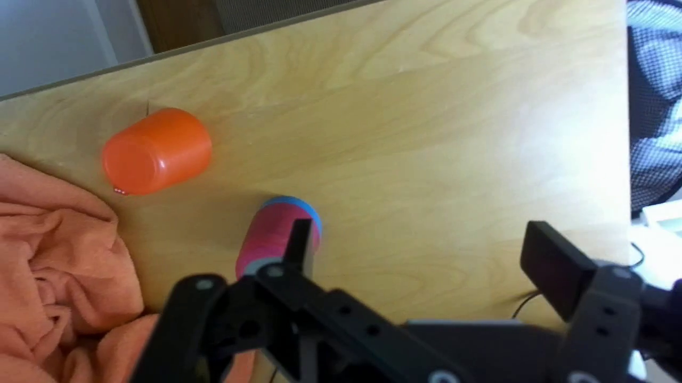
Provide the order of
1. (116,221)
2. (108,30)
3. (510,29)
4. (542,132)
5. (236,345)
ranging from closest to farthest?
(236,345)
(510,29)
(542,132)
(116,221)
(108,30)

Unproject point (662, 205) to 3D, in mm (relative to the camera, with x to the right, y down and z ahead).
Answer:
(615, 24, 756)

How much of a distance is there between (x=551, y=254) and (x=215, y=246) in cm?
38.8

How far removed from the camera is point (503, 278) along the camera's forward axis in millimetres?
446

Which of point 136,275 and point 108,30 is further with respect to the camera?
point 108,30

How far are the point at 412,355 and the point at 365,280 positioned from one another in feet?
1.279

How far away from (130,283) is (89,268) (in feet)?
0.160

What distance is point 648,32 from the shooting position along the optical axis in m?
0.722

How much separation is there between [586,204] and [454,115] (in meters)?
0.172

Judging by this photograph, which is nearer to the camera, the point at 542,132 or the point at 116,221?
the point at 542,132

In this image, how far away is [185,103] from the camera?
1.318 ft

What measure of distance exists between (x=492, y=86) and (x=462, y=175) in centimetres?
9.3

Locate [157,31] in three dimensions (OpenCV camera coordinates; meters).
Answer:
(-0.539, -0.470, 1.137)

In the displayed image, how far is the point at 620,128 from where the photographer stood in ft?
1.272

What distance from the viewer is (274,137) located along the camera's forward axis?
16.06 inches

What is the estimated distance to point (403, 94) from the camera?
0.387m

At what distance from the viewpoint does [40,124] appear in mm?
419

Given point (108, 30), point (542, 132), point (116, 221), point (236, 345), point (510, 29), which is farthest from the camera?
point (108, 30)

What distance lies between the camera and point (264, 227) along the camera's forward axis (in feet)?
1.202

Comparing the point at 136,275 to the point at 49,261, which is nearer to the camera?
the point at 49,261

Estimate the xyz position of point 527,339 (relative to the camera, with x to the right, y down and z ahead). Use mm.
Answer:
(42, 34, 90)

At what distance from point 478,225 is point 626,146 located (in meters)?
0.164

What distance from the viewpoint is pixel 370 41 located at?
0.373 m
